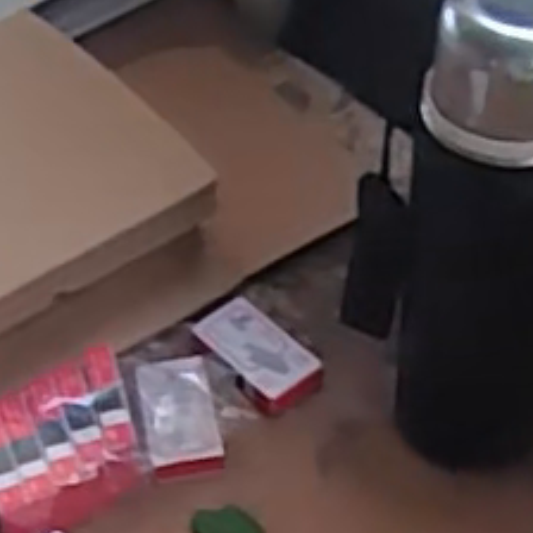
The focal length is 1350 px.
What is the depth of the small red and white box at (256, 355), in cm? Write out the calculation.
Edge pixels: (218, 307), (302, 398)
Real size ≈ 7.0 cm
Size in pixels = √((302 − 218)² + (398 − 307)²) = 124 px
Distance = focal length × real size / size in pixels = 1350 × 7.0 / 124 = 76.2 cm
